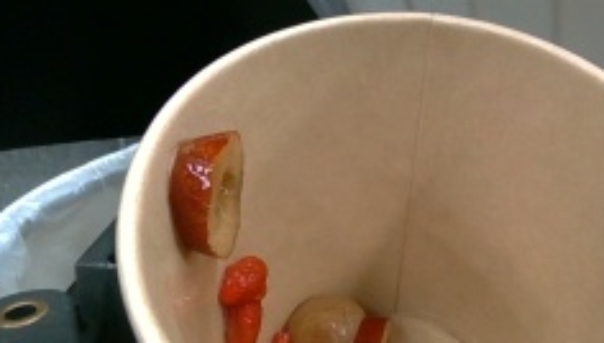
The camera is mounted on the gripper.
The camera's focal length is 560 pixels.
Check whether point 374,275 lies at a greater depth than the paper cup located at 515,200.

Yes

Say whether point 554,259 is located less than 7.9 centimetres from the camera that shot this.

No

Roughly how far is point 308,124 from the paper cup located at 515,200 in the actual scene? Round it. Spell it out.

Five centimetres

How far away does point 88,211 sit from the point where this was shot? Round it. Spell it out.

Twenty-three centimetres

What distance is point 177,262 from the camera at? Round it. Spell it out.

Eight centimetres

How far is point 308,124 from where the picture was taken? Round it. Spell it out.

Eleven centimetres

Say how far point 374,275 is from point 177,262. Round it. Spell it out.

Eight centimetres

If I'm looking through this camera, how far away is point 410,75? Round it. Spell it out.

Eleven centimetres

